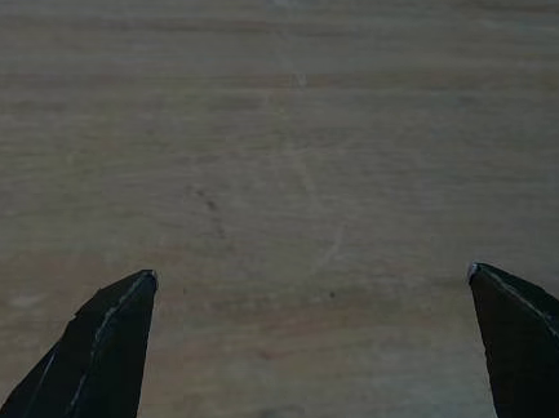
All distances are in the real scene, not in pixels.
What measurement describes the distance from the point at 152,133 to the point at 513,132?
21.7 centimetres

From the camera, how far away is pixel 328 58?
379 mm

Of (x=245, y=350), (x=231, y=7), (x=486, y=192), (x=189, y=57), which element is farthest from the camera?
(x=231, y=7)

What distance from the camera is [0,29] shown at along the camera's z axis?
0.348 metres

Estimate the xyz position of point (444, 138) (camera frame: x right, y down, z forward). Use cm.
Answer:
(9.7, -4.1, 30.7)

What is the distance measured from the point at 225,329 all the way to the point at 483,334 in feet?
0.314

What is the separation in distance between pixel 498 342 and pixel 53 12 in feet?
1.292

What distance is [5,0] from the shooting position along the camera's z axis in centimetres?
39.0

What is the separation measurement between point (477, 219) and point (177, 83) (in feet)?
0.619

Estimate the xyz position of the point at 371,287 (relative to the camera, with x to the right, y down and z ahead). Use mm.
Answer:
(36, 30, 202)

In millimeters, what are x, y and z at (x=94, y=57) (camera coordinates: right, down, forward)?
(-117, -97, 332)

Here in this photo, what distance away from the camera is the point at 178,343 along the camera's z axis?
17.0 cm

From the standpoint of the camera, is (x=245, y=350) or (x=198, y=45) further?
(x=198, y=45)

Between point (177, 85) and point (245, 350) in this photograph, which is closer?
point (245, 350)

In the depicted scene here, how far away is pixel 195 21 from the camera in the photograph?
0.405 meters

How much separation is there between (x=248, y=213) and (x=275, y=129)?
0.077 m

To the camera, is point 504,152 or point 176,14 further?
point 176,14

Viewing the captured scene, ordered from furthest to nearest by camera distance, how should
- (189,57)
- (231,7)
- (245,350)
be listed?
(231,7) > (189,57) > (245,350)

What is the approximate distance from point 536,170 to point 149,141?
0.210 m

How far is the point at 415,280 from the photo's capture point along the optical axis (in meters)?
0.208

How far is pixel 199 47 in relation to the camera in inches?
14.39

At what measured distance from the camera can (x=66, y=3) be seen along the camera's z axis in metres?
0.402

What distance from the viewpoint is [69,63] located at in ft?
1.053
